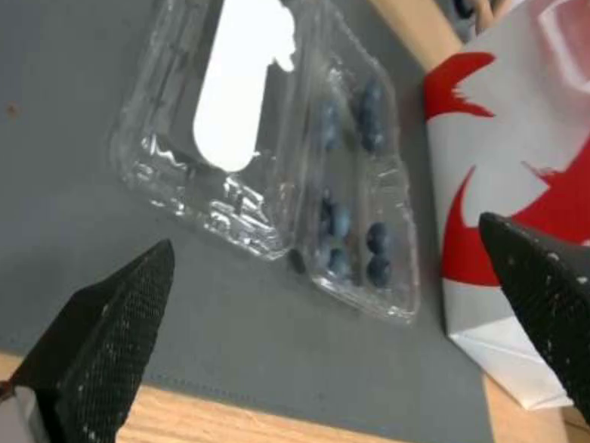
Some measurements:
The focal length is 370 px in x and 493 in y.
front-most of the lid seen at [234, 97], the point at [356, 21] ... the lid seen at [234, 97]
the point at [347, 183] depth (from camera) ... 30.4 centimetres
depth of the point at [408, 61] ... 50.2 centimetres
the point at [42, 51] ↔ the lid seen at [234, 97] distance ... 9.2 centimetres
